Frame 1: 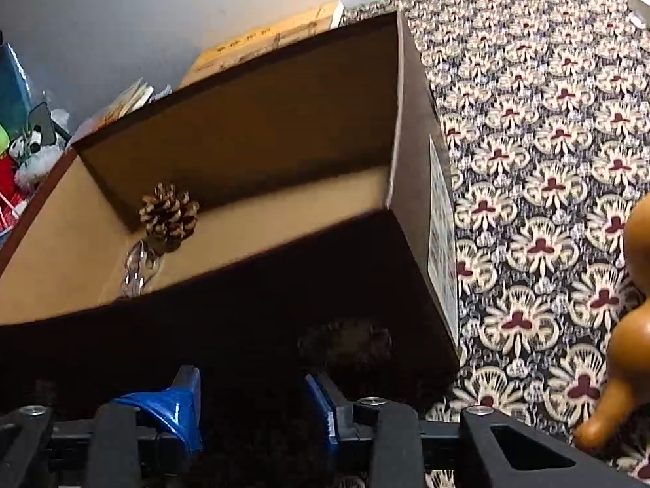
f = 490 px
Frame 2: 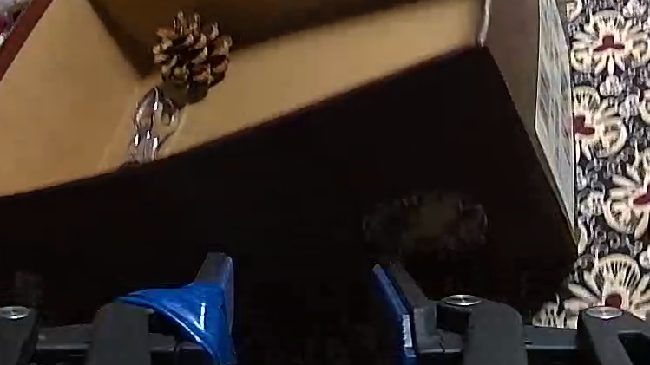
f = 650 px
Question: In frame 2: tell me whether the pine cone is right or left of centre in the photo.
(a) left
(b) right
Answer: (a) left

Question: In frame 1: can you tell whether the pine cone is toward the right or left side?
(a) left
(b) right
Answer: (a) left

